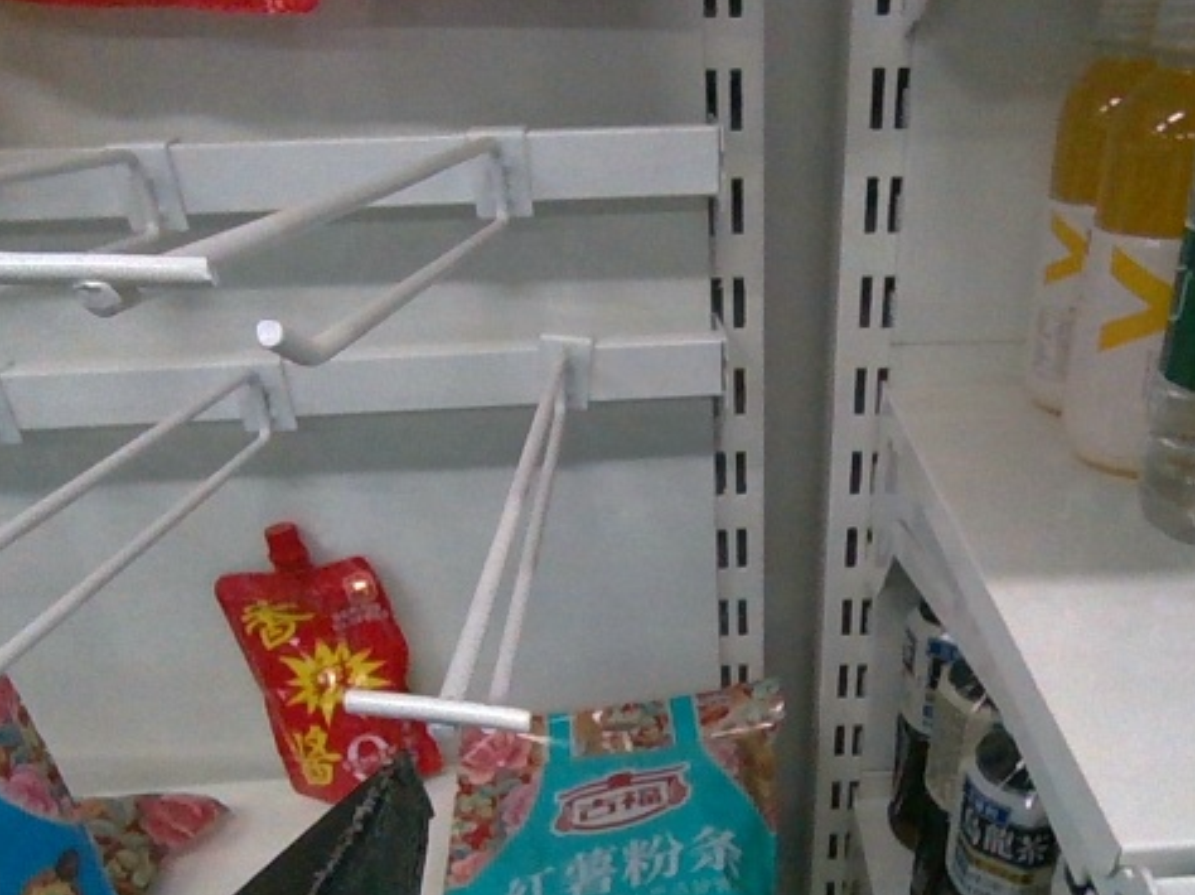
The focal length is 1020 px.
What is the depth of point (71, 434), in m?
0.50
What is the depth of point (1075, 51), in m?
0.47
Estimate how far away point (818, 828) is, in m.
0.72
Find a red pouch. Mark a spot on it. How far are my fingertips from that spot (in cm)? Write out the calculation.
Where the fingertips would meet: at (839, 807), depth ≈ 10.0 cm
Red pouch: at (316, 629), depth ≈ 57.3 cm
Forward = object depth - fingertip depth = 57.3 - 10.0 = 47.3 cm
Right of the fingertips ≈ -25.4 cm
Down from the fingertips ≈ 0.7 cm
Distance = sqrt(forward^2 + right^2 + down^2) = sqrt(47.3^2 + (-25.4)^2 + 0.7^2) = 53.7 cm
